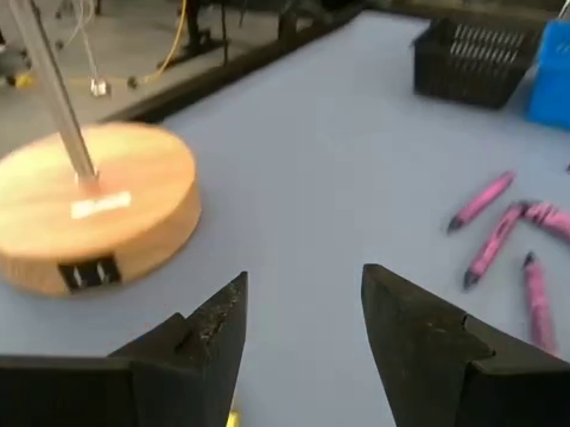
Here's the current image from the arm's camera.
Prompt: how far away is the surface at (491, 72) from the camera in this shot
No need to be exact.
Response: 37 centimeters.

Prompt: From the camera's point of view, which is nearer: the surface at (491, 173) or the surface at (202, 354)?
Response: The surface at (202, 354).

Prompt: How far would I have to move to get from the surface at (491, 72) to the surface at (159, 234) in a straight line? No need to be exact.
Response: 34 centimeters.

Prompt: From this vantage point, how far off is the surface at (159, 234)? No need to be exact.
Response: 22 centimeters.

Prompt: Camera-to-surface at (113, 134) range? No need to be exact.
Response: 28 centimeters.

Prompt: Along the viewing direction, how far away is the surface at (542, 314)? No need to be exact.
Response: 21 centimeters.

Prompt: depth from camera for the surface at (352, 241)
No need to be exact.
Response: 25 centimeters.

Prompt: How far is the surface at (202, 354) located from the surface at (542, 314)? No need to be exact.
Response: 21 centimeters.

